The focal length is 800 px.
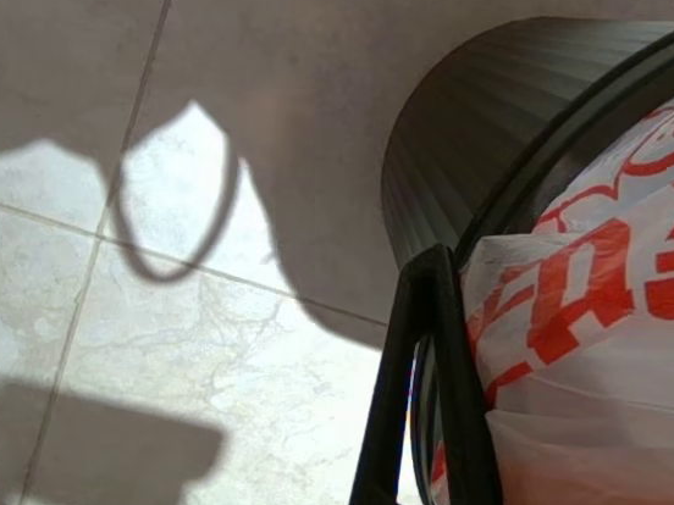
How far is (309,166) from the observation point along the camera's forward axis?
48.5 centimetres

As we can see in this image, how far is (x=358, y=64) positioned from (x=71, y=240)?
199 millimetres

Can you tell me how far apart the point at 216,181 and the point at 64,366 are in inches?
6.06

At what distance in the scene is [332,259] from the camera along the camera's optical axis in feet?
1.66

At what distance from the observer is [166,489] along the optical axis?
1.780 ft

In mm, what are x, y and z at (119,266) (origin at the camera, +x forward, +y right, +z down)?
(490, -131, 9)

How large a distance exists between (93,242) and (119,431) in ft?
0.43

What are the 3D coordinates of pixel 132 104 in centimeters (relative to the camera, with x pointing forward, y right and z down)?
(46.0, -11.4, -8.3)

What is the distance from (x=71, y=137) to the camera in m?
0.46

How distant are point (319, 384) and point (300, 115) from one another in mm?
179

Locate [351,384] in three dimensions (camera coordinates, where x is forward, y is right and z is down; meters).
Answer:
(0.534, 0.010, 0.090)

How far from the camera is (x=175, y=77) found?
45.9 centimetres

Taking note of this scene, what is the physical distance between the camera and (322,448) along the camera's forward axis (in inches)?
21.58

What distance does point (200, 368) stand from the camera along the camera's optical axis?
518mm

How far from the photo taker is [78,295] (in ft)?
1.62

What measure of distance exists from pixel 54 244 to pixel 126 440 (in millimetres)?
140

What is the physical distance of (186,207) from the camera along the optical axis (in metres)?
0.48

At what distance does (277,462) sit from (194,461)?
0.184 feet
